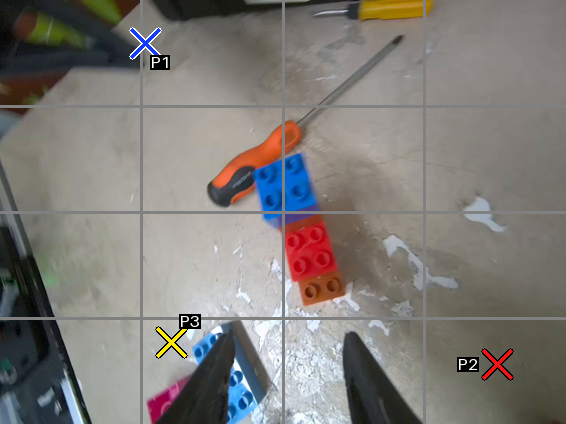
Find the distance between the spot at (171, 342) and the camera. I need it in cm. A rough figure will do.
23

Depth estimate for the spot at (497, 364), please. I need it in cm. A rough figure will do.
17

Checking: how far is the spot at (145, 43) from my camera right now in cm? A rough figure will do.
37

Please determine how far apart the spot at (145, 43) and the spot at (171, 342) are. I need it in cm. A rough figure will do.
40

